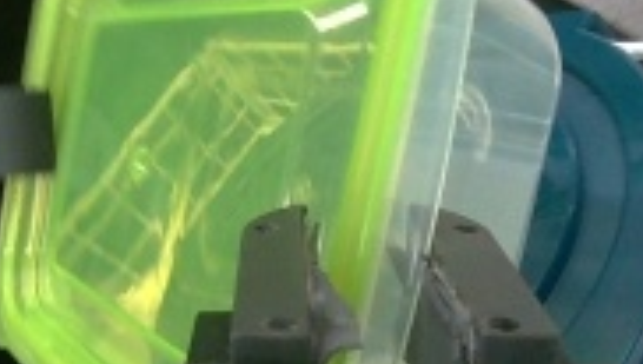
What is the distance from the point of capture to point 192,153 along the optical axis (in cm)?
18.7

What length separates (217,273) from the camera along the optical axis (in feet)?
0.628

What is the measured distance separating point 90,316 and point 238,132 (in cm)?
7.5

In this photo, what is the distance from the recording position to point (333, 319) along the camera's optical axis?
8.6 cm

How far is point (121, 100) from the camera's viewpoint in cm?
20.0

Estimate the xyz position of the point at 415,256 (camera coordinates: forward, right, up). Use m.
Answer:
(0.092, 0.011, -0.009)

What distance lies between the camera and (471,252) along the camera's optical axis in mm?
90

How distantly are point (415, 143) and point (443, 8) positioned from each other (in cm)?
1.5

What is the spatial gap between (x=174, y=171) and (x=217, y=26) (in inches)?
1.47

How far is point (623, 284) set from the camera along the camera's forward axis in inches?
5.94

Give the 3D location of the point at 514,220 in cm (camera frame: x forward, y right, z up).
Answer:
(15.1, 3.7, -0.8)

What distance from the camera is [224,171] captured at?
182 millimetres

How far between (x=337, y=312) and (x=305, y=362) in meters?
0.014

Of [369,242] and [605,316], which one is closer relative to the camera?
[369,242]

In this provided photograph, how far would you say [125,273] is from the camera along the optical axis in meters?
0.205

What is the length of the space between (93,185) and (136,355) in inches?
1.89

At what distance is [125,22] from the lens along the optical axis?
0.199 m

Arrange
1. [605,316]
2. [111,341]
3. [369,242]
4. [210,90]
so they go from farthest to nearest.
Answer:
[111,341], [210,90], [605,316], [369,242]

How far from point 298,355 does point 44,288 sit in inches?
6.86

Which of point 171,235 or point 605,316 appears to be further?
point 171,235

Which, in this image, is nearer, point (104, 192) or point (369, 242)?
point (369, 242)

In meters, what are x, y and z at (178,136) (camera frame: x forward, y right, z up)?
(0.189, -0.035, 0.011)

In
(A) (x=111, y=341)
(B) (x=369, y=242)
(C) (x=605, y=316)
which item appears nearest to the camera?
(B) (x=369, y=242)
